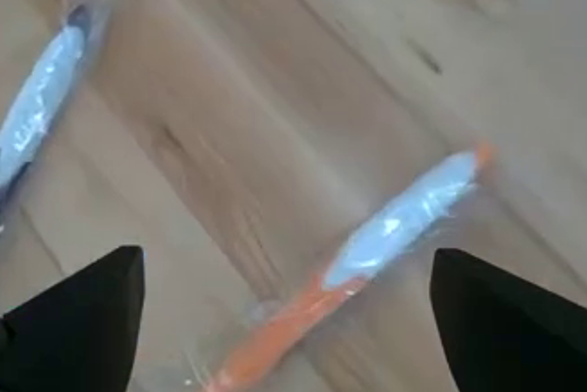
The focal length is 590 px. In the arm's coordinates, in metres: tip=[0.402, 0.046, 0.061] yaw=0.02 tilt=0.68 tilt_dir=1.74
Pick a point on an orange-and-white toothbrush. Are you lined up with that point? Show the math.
Orange-and-white toothbrush: at (332, 294)
Going straight down, the gripper lands at: (296, 304)
Error right in the picture ≈ 0.011 m
Error up in the picture ≈ 0.003 m
Picture right, in the arm's axes = (cos(yaw), sin(yaw)) = (cos(0.02), sin(0.02)) = (1.000, 0.020)
Picture up, in the arm's axes = (-sin(yaw), cos(yaw)) = (-0.020, 1.000)
Move = error right × picture right + error up × picture up = 0.011 × (1.000, 0.020) + 0.003 × (-0.020, 1.000) = (0.011, 0.003) m
Target = tip + move = (0.402, 0.046) + (0.011, 0.003) = (0.413, 0.049) m
Length of the move = √(0.011² + 0.003²) = 0.011 m
Lined up (within 0.02 m)? 0.011 < 0.02, so yes
